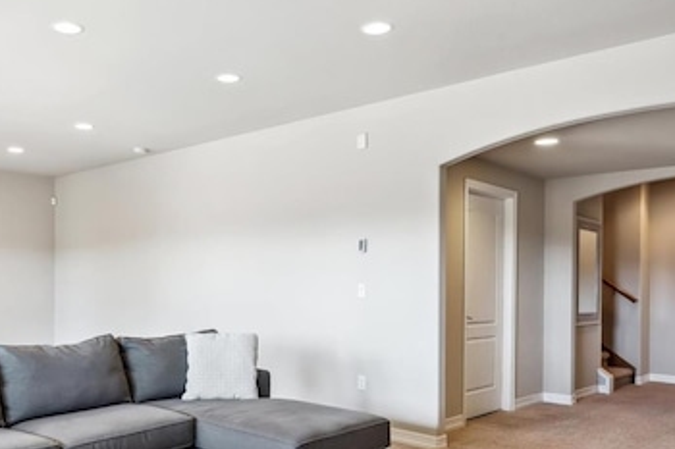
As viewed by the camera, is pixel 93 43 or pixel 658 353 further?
pixel 658 353

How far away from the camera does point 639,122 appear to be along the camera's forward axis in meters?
5.14

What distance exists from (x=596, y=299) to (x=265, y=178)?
436 centimetres

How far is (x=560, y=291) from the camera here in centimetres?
714

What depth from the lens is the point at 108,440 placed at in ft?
9.83

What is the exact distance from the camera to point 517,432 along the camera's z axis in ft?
18.0

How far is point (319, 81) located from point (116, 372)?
96.9 inches

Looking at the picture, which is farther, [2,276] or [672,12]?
[2,276]

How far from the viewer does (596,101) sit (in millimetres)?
4248

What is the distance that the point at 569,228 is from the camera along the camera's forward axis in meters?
7.22

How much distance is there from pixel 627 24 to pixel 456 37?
876mm

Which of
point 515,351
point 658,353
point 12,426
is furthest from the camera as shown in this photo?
point 658,353

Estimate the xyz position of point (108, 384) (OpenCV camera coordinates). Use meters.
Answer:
(-1.38, 0.97, 3.62)

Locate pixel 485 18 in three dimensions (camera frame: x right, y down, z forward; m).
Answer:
(0.76, -1.09, 3.68)

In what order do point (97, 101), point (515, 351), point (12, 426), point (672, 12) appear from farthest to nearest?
point (515, 351), point (97, 101), point (672, 12), point (12, 426)

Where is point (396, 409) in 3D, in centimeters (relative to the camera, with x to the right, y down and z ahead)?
(44, 144, 498)

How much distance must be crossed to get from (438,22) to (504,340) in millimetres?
3652

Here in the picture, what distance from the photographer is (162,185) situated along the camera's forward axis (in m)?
6.84

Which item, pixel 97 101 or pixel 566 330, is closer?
pixel 97 101

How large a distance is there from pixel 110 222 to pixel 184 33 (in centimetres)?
431

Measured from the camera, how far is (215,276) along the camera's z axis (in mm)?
6255

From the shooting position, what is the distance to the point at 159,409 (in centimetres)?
355

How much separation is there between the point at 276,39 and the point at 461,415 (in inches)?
138
